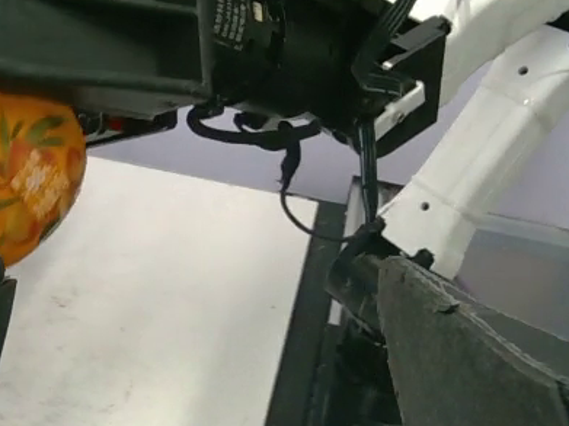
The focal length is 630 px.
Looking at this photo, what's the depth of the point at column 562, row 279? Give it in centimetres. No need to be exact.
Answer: ~74 cm
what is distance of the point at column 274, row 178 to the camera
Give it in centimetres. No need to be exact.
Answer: ~83 cm
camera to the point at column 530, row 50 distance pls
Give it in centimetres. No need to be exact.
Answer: ~47 cm
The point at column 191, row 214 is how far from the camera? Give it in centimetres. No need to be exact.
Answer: ~74 cm
